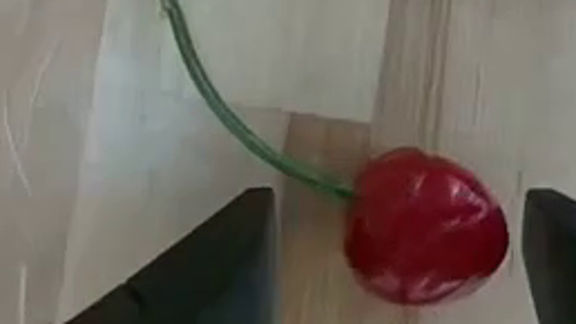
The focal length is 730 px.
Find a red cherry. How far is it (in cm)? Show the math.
Location: (425, 244)
Edges: (352, 208), (502, 258)
Apparent size = √((502 − 352)² + (258 − 208)²) = 158 px
Real size ≈ 2.3 cm
Depth = focal length × real size / apparent size = 730 × 2.3 / 158 = 10.6 cm
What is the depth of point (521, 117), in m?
0.119
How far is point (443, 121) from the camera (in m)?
0.117
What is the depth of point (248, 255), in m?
0.082
